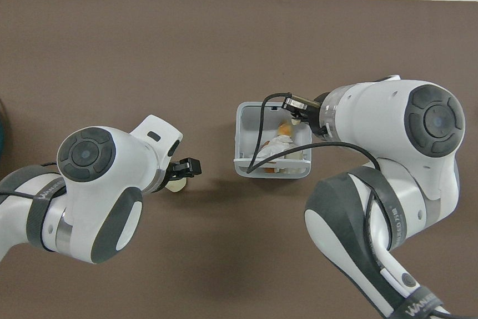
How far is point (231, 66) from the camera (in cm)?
90.5
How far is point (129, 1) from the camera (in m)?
0.923
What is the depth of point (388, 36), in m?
0.925
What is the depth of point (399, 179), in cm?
41.2
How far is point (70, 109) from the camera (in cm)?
88.6
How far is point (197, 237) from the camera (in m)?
0.850
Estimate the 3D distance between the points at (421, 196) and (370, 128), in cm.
9.2
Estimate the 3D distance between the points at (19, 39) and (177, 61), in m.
0.393
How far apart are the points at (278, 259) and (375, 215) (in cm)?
50.3
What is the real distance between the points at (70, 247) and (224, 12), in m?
0.644
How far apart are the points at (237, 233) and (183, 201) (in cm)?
14.2
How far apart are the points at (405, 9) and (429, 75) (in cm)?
17.6
